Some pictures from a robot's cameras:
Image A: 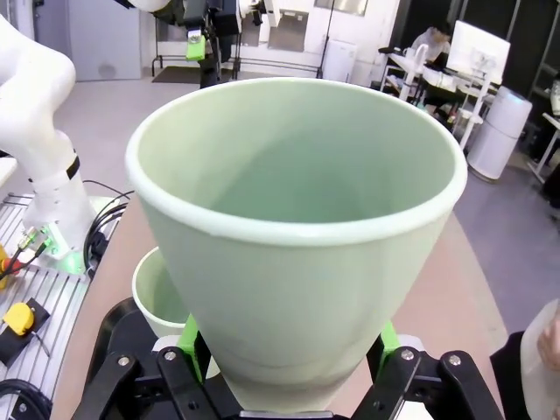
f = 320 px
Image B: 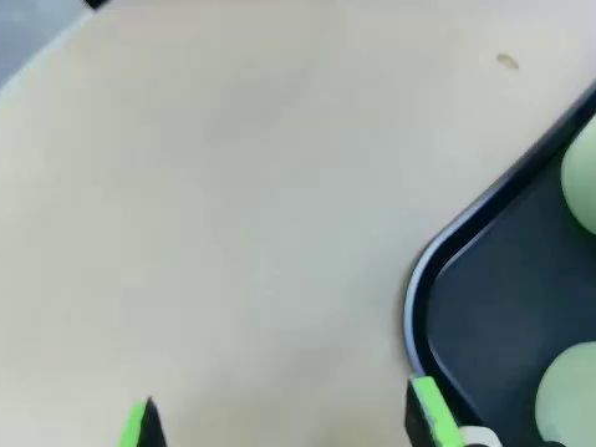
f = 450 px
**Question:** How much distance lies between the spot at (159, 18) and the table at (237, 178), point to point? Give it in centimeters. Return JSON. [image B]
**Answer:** {"estimate_cm": 14.2}

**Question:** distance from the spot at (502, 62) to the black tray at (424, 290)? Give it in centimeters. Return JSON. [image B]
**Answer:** {"estimate_cm": 15.6}

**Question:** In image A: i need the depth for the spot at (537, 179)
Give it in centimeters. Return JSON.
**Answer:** {"estimate_cm": 279.0}

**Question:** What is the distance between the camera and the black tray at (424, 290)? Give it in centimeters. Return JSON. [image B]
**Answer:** {"estimate_cm": 23.0}

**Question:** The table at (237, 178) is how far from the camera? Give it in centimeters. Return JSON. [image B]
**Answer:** {"estimate_cm": 26.0}

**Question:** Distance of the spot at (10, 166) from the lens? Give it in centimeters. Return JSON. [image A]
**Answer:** {"estimate_cm": 67.9}

